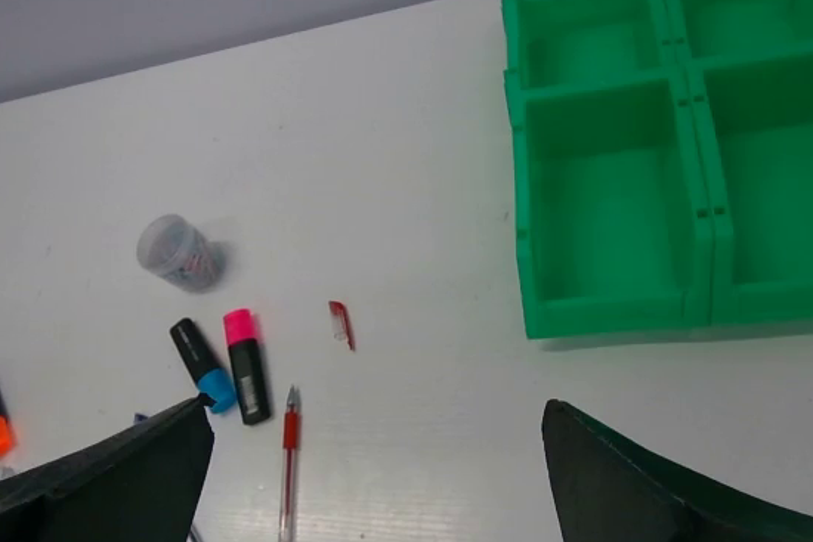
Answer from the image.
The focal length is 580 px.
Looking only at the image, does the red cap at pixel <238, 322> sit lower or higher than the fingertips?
higher

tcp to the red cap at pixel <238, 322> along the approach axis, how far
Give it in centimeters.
about 25.7 cm

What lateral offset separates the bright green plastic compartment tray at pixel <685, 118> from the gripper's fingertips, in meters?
right: 0.197 m

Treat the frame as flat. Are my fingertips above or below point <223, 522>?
above

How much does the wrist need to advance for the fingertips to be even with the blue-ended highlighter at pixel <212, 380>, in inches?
about 8.3 in

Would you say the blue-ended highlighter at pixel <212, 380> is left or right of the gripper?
left

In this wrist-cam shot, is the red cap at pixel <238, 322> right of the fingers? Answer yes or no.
no

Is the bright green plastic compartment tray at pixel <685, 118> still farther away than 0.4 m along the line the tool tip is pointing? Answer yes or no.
no

